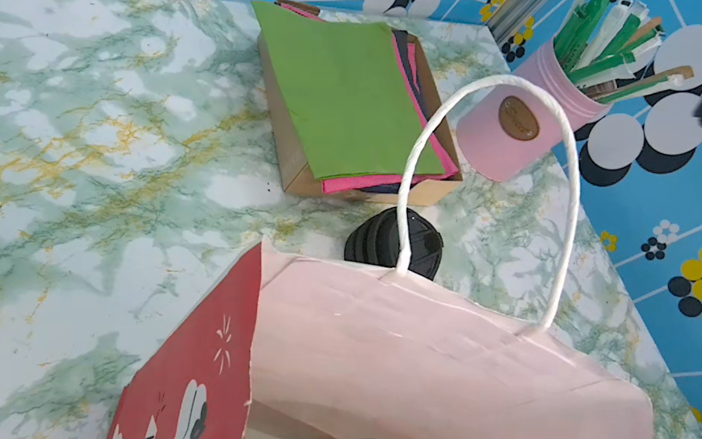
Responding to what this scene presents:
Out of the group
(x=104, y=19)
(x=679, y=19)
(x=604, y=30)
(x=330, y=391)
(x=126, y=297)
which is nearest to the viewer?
(x=330, y=391)

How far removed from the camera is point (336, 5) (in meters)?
0.765

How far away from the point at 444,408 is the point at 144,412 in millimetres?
181

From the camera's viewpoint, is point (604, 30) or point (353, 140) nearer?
point (353, 140)

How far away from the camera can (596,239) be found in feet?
2.647

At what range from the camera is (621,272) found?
853 millimetres

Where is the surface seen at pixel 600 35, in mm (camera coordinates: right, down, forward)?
(254, -178, 597)

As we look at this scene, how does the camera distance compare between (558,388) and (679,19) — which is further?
(679,19)

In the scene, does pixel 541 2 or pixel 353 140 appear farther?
pixel 541 2

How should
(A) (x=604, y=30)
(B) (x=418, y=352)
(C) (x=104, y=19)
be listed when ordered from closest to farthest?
(B) (x=418, y=352)
(C) (x=104, y=19)
(A) (x=604, y=30)

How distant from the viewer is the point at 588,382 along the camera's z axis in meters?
0.261

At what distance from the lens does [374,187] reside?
0.543 metres

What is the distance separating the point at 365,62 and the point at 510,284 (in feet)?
1.016

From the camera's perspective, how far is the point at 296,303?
8.92 inches

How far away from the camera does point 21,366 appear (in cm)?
32.7

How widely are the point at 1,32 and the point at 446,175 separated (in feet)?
1.575

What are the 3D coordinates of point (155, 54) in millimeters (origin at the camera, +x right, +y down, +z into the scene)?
(-211, -164, 520)

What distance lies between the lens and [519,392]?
0.931 feet

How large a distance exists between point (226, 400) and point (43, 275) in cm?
29.1

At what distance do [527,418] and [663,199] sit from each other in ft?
2.073

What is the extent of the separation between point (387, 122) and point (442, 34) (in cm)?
32.4

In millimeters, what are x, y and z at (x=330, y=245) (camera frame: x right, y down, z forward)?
(-25, 26, 533)

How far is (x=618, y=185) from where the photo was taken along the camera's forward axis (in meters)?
0.854
